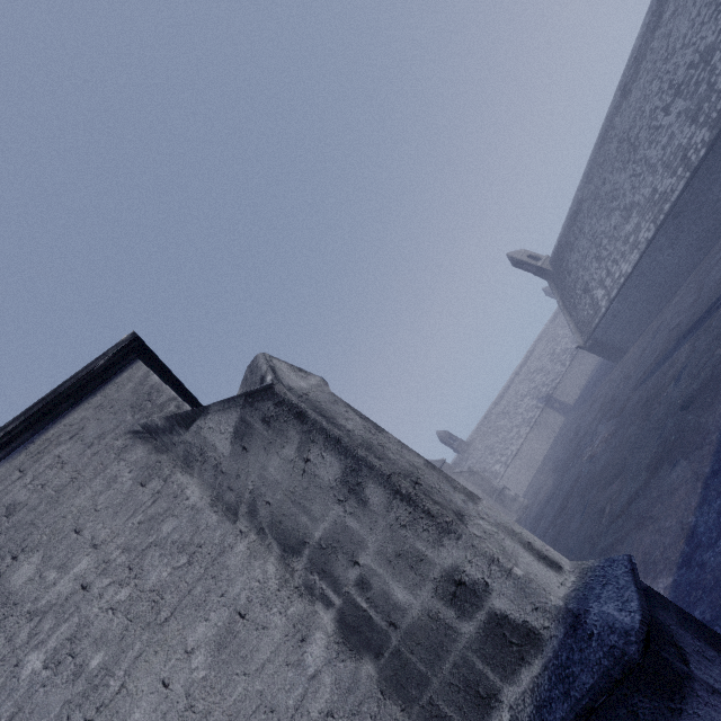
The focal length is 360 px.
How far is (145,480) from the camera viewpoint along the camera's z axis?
11.9 ft

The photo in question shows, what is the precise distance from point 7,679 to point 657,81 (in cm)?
3212

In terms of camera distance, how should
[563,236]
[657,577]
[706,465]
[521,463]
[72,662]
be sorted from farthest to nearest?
[521,463] > [563,236] > [706,465] > [657,577] > [72,662]

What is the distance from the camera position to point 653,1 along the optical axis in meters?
20.0

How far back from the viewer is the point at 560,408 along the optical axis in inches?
1844

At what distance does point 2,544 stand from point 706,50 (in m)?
29.6

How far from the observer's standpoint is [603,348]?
29.5 metres

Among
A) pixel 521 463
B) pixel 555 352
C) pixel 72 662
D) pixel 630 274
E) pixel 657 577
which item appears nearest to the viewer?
pixel 72 662

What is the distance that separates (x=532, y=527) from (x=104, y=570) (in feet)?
83.9

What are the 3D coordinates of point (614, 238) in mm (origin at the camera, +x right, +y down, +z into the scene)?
(17826, -8577, 25297)

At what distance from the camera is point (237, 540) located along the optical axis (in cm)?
320

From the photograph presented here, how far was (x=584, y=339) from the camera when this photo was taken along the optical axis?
30516mm

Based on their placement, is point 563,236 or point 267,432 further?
point 563,236

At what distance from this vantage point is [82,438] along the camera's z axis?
13.1 feet

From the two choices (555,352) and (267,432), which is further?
(555,352)

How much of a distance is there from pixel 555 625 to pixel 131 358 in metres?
4.95

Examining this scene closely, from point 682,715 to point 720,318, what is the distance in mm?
15434

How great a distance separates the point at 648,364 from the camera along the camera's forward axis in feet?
61.1

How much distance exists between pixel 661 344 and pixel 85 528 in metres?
23.5

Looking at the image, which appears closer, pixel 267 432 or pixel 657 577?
pixel 267 432

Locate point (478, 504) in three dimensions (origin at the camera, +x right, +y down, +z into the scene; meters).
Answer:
(0.82, 1.00, 2.51)

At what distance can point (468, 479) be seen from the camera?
1260 inches

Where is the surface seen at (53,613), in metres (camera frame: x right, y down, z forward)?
(-2.57, 2.12, 3.02)
